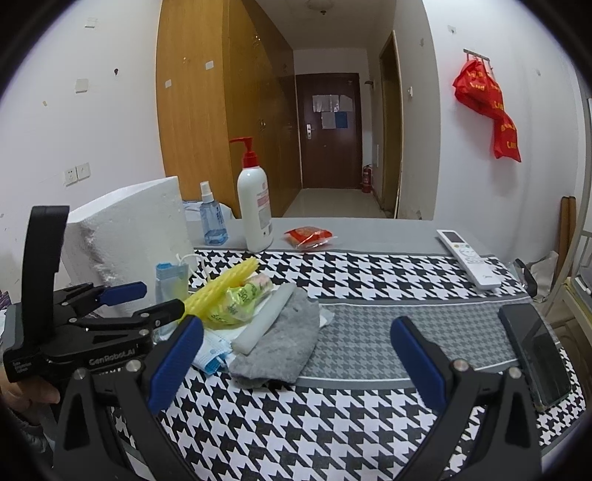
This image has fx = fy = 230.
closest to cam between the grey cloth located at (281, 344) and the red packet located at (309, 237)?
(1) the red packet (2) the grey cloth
(2) the grey cloth
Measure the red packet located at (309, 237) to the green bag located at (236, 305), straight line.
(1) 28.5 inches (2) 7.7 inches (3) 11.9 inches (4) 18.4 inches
(2) 7.7 inches
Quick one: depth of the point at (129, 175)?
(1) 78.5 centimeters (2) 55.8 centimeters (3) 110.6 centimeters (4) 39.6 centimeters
(3) 110.6 centimeters
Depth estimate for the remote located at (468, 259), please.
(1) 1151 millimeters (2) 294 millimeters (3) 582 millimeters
(2) 294 millimeters
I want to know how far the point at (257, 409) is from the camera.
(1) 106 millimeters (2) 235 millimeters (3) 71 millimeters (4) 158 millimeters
(4) 158 millimeters
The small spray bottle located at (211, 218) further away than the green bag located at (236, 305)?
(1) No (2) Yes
(2) Yes
